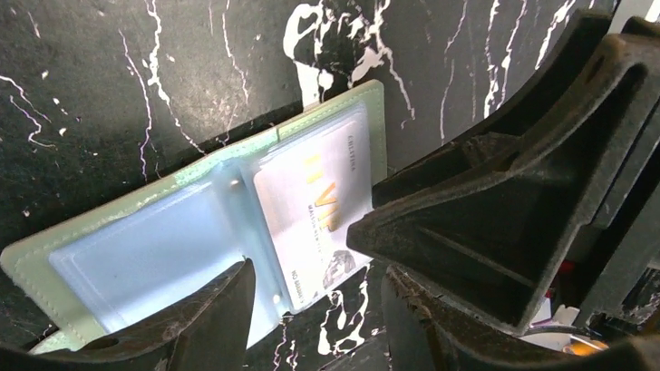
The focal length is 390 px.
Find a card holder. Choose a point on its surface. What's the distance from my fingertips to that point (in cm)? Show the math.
Where the fingertips would meet: at (314, 268), depth ≈ 14.9 cm
Card holder: at (262, 203), depth ≈ 16.6 cm
Forward = object depth - fingertip depth = 16.6 - 14.9 = 1.7 cm
Right of the fingertips ≈ -2.2 cm
Down from the fingertips ≈ -2.5 cm
Straight-line distance = sqrt(forward^2 + right^2 + down^2) = sqrt(1.7^2 + (-2.2)^2 + (-2.5)^2) = 3.7 cm
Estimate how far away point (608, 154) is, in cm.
10.8
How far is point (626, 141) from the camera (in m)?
0.105
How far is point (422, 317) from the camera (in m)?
0.089
